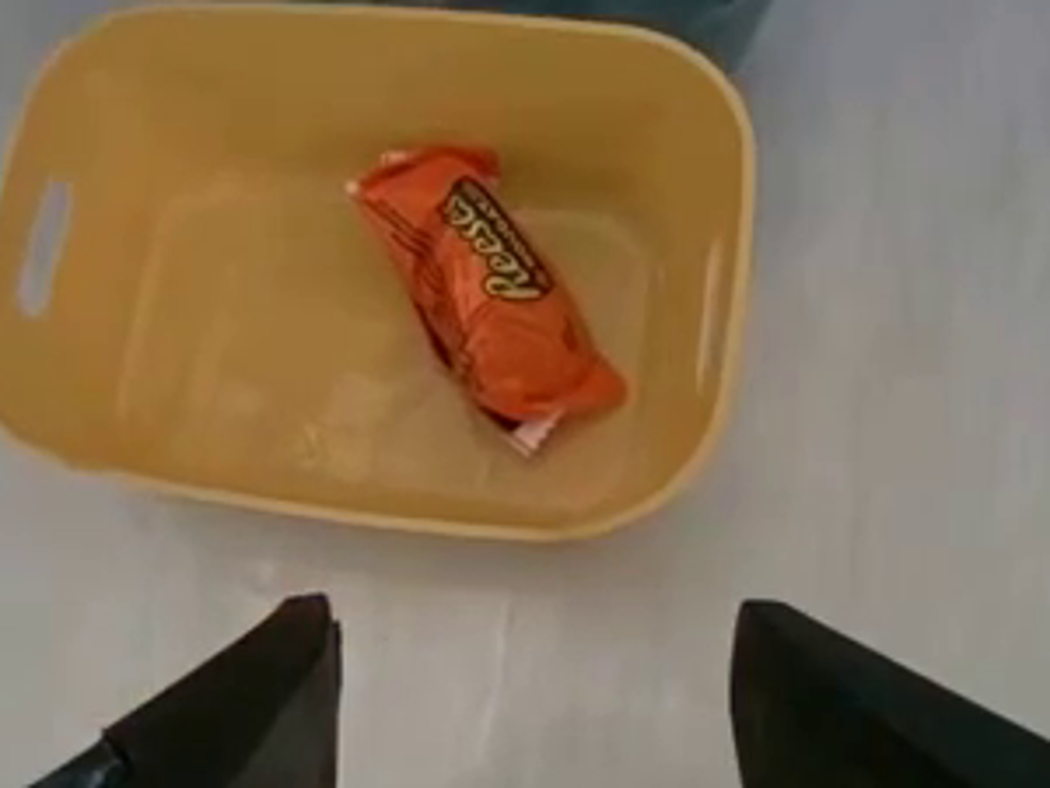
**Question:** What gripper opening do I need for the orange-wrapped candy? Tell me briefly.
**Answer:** Close to 3.2 cm.

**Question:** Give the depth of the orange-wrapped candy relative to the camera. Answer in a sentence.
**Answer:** It's roughly 25.4 cm from the lens.

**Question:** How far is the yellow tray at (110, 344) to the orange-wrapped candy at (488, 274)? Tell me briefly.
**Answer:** Roughly 9.4 cm.

